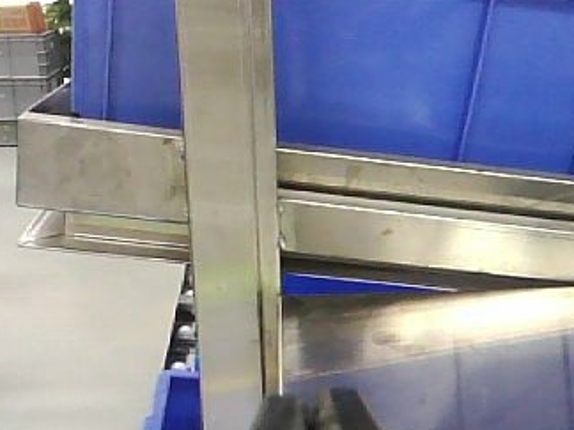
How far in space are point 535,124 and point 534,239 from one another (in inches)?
4.39

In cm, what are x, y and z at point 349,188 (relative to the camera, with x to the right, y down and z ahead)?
(4.9, -2.0, 67.1)

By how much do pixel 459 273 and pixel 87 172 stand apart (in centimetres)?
28.8

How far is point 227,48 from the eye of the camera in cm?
58.2

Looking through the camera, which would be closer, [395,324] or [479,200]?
[395,324]

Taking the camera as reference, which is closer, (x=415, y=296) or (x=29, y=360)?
(x=415, y=296)

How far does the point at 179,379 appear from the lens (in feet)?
3.671

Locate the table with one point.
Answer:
(472,422)

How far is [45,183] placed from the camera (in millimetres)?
655

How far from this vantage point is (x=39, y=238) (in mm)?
683

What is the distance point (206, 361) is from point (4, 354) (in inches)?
72.24

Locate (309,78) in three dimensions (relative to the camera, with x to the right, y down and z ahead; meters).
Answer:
(0.018, -0.108, 0.694)

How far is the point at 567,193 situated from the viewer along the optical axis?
67.8 cm

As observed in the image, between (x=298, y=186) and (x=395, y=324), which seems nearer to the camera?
(x=395, y=324)

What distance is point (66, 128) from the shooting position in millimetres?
644

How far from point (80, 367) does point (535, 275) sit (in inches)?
69.76

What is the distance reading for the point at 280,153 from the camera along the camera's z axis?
65.9cm

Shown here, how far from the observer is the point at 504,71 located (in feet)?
2.282
